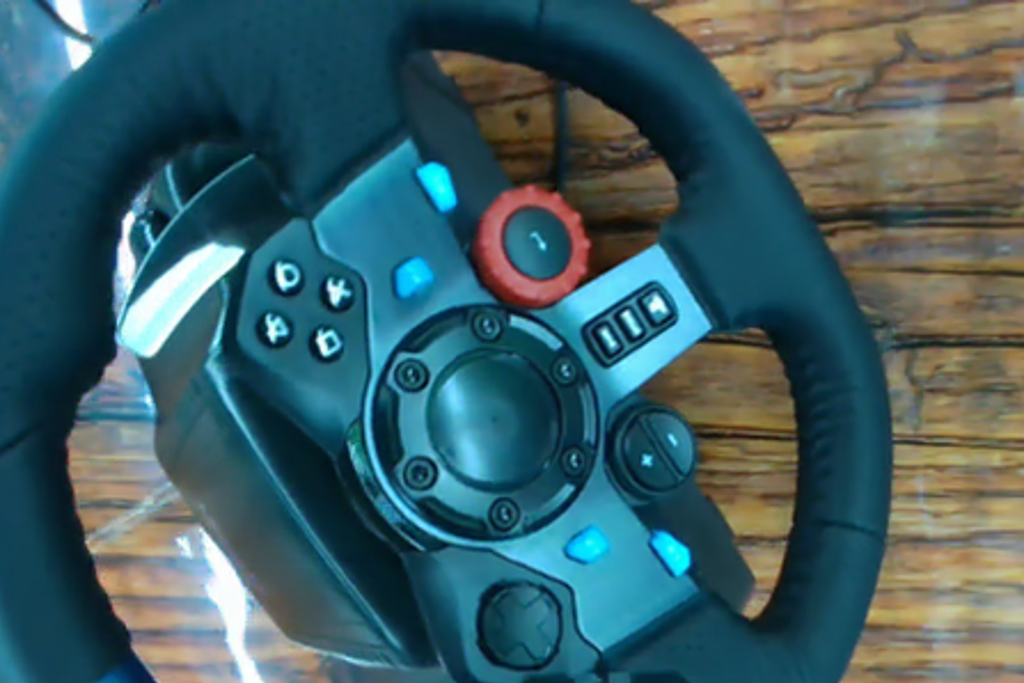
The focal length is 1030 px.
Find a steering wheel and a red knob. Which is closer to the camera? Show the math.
Steering wheel: pixel (264, 76), depth ≈ 27.3 cm
Red knob: pixel (534, 244), depth ≈ 30.9 cm
Depths: 27.3 < 30.9
Closer to the camera: steering wheel
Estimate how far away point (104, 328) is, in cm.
25.5
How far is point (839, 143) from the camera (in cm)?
41.9
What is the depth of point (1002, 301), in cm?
42.5
